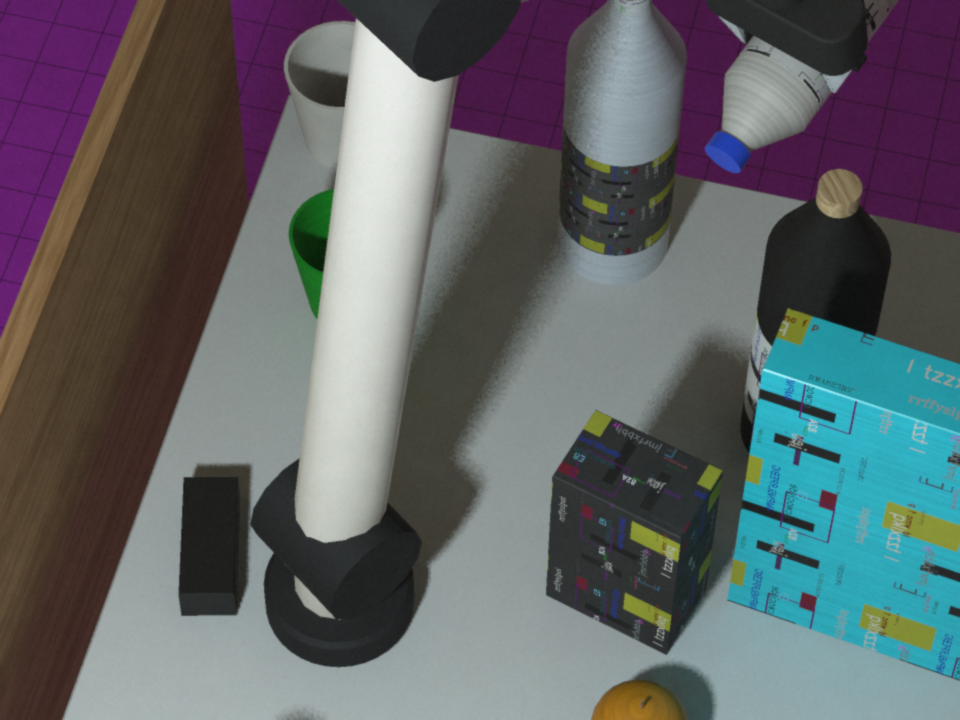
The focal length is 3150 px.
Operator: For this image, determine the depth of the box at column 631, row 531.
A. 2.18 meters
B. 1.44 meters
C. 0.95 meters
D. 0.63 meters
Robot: A
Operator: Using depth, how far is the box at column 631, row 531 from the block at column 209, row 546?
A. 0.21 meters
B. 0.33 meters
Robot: B
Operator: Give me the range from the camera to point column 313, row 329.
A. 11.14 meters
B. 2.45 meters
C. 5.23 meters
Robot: B
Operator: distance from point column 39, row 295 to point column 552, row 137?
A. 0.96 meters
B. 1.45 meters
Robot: B
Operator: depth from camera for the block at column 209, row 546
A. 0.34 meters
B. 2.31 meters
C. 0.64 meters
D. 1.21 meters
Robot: B
